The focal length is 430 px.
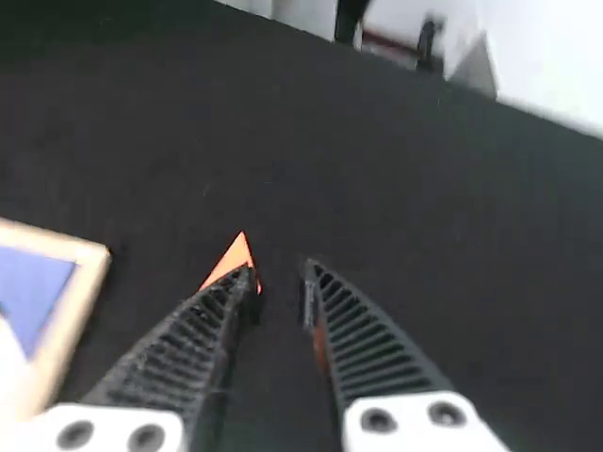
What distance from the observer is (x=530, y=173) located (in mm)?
322

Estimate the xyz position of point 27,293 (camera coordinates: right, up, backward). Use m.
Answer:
(-0.127, -0.035, -0.204)

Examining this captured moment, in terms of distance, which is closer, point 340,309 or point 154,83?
point 340,309

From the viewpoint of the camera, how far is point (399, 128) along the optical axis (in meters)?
0.320

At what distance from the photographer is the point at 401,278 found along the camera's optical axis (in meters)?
0.250

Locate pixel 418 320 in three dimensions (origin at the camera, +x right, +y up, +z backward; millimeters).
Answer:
(68, -56, -238)

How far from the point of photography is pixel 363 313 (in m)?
0.109

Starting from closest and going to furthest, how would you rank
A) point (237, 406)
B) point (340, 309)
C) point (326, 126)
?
point (340, 309)
point (237, 406)
point (326, 126)

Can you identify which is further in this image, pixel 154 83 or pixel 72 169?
pixel 154 83

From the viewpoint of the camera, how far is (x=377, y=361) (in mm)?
92

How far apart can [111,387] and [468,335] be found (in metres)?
0.206

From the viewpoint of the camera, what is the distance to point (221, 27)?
0.342 meters

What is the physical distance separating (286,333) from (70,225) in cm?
12.8

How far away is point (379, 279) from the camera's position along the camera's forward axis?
24.7 centimetres

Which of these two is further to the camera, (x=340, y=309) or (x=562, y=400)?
(x=562, y=400)

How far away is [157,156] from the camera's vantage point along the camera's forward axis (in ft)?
0.860

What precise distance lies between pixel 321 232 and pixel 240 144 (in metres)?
0.080

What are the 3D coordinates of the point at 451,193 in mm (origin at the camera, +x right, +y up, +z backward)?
(107, 18, -295)

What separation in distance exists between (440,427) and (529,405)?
0.188 metres

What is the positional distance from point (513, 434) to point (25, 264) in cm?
25.6

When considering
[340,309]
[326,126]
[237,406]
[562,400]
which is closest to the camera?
[340,309]

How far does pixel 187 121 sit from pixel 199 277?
112 mm

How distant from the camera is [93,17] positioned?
1.046 feet
